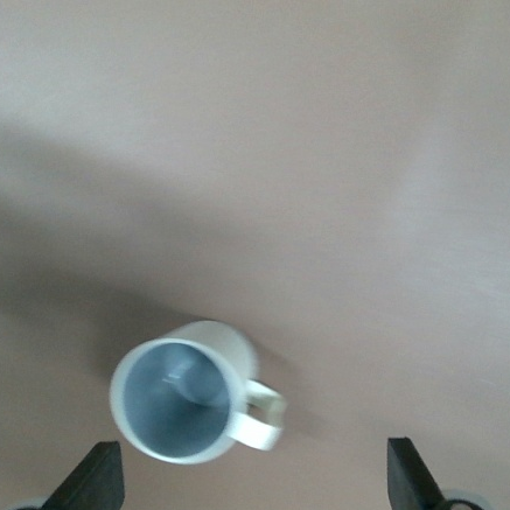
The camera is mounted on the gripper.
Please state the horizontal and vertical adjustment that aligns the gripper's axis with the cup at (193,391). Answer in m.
left 0.062 m / down 0.051 m
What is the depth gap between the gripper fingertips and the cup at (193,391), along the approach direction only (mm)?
194 mm
